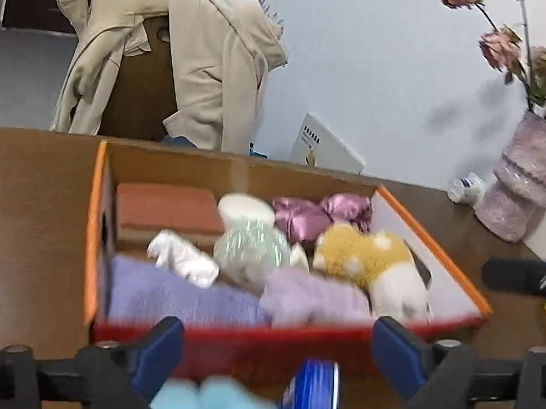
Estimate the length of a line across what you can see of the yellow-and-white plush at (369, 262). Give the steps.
Actual size ≈ 12.8 cm
Opposite edges: (326, 230), (428, 307)
Size in the image = √((428 - 326)² + (307 - 230)²) = 128 px
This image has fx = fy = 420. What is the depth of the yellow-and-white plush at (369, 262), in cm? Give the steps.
Distance = focal length × actual size / size in the image = 420 × 12.8 / 128 = 42.0 cm
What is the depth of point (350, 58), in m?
1.386
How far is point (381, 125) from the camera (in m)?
1.227
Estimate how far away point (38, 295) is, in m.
0.280
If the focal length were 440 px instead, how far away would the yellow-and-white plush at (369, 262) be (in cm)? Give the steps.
Distance = focal length × actual size / size in the image = 440 × 12.8 / 128 = 44.0 cm
